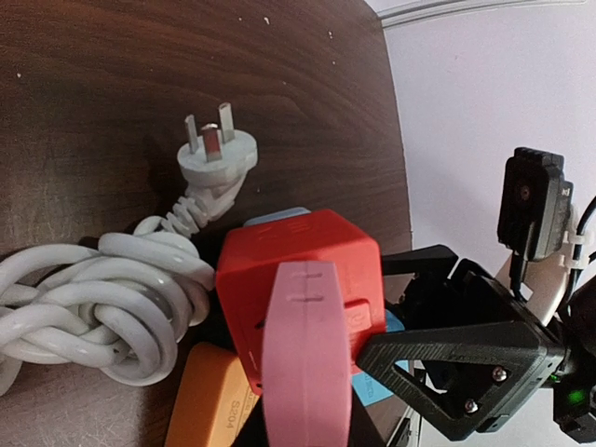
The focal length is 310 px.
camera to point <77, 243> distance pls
10.3 cm
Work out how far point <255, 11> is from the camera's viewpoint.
19.2 cm
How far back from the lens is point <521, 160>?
12.7 cm
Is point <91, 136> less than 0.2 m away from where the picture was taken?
yes
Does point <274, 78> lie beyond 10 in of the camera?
no
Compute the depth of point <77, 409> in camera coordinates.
9.3 cm
